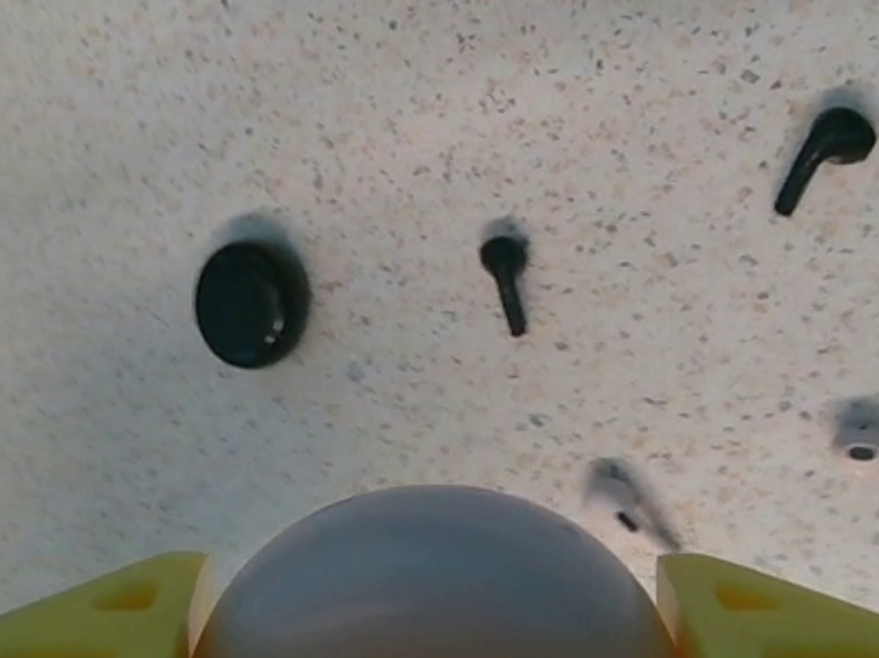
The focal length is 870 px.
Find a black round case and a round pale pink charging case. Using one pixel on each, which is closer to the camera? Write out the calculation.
Black round case: pixel (250, 305), depth ≈ 31.9 cm
Round pale pink charging case: pixel (428, 592), depth ≈ 7.4 cm
Comparison: 7.4 < 31.9
Closer: round pale pink charging case
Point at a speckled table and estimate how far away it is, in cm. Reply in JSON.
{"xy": [47, 5], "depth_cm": 39.5}
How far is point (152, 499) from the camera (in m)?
0.381
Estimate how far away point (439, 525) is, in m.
0.078
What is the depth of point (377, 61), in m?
0.307
